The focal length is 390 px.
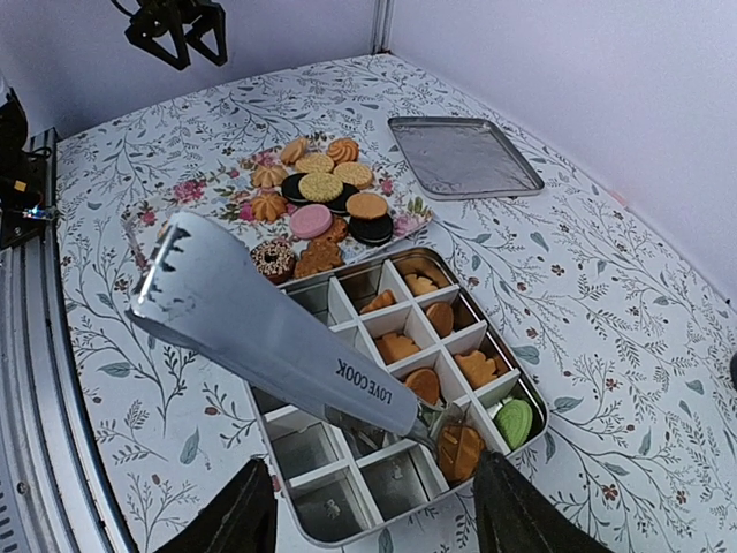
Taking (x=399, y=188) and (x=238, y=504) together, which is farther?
(x=399, y=188)

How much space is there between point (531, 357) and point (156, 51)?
0.505 m

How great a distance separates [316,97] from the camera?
0.609m

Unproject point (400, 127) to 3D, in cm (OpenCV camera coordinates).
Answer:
(4.5, -22.0, 55.9)

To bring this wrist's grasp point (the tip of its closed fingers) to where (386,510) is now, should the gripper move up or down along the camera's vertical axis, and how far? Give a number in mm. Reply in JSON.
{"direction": "down", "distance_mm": 107}

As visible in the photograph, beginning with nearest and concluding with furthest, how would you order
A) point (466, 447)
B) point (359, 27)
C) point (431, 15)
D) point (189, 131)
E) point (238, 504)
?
point (238, 504)
point (466, 447)
point (189, 131)
point (431, 15)
point (359, 27)

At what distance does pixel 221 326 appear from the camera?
79 millimetres

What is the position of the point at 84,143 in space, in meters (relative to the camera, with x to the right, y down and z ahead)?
(-0.454, -0.209, 0.487)

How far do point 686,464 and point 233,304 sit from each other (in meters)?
0.421

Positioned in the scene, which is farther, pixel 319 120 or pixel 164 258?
pixel 319 120

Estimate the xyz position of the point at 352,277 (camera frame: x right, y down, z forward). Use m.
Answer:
(-0.014, 0.002, 0.317)

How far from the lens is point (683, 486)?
248mm

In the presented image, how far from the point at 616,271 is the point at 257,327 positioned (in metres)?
0.466

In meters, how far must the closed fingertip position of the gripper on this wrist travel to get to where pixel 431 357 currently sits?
0.183

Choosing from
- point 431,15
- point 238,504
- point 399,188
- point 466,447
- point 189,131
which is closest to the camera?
point 238,504

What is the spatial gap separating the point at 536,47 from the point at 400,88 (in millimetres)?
257

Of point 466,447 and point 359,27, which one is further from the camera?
point 359,27

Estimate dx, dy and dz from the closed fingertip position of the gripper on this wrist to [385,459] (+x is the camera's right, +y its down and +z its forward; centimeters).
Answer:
(0.8, 6.3, 13.4)

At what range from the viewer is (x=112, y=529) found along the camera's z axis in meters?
0.199

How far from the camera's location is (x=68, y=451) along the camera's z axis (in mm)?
226

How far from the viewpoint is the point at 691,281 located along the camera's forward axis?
1.394 feet

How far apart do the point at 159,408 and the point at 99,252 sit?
0.202 meters

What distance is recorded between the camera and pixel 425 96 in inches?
25.73

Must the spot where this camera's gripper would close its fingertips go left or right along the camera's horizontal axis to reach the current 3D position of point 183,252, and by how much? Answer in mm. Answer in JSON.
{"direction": "left", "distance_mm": 39}

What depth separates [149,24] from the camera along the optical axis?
323 mm

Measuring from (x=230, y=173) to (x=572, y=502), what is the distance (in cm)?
48.9

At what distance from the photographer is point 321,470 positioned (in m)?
0.212
